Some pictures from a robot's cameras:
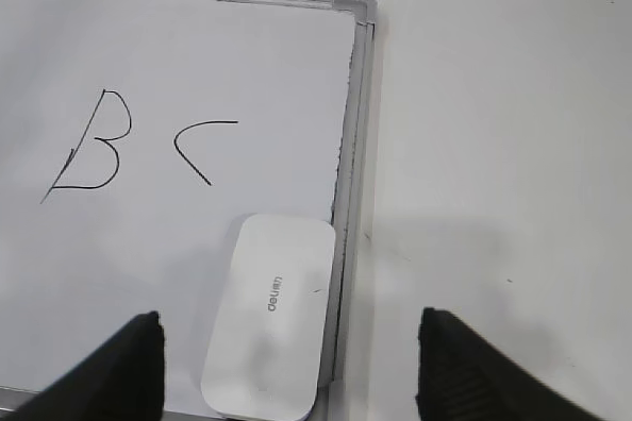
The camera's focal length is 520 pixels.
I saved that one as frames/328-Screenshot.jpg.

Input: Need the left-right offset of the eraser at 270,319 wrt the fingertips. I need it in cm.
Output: left: 0.8 cm
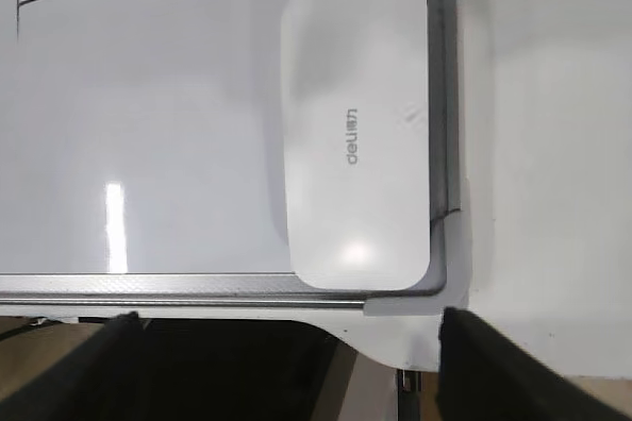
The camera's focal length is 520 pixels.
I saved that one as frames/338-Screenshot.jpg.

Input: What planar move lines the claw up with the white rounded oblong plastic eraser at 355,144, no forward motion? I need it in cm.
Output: right: 3.0 cm and up: 1.8 cm
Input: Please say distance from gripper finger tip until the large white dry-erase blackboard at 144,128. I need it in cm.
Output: 19.2 cm
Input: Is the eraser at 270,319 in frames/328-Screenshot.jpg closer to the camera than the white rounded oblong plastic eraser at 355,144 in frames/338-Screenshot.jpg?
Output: no
